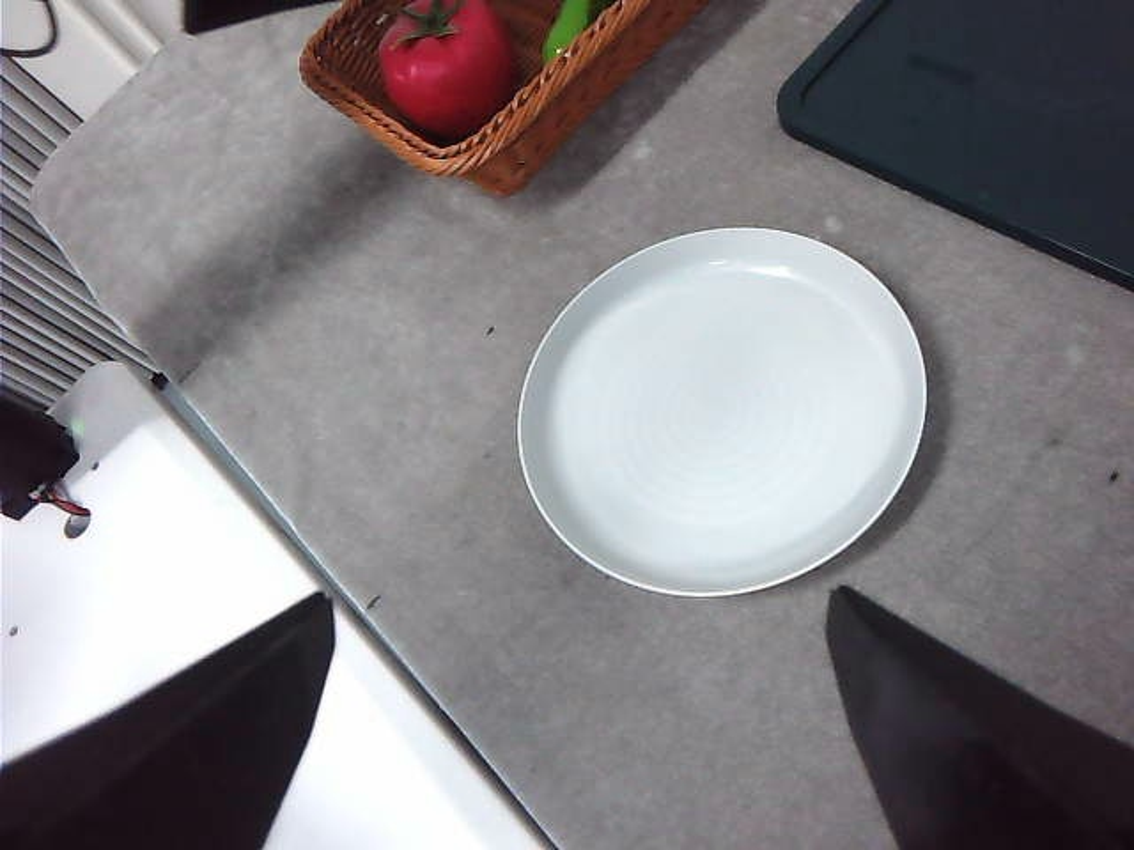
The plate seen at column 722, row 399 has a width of 7.3 inches.
